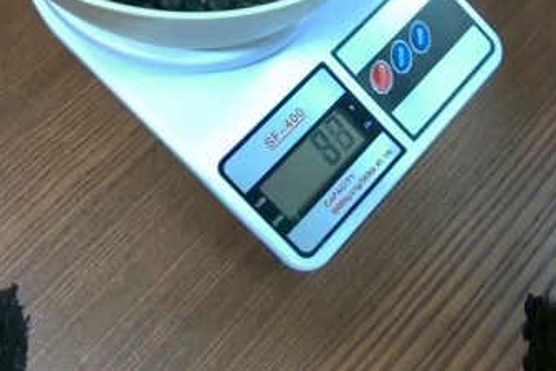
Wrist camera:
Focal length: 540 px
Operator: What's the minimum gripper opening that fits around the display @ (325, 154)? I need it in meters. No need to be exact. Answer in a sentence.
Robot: From the image, the width of the display @ (325, 154) is estimated at 0.02 m.
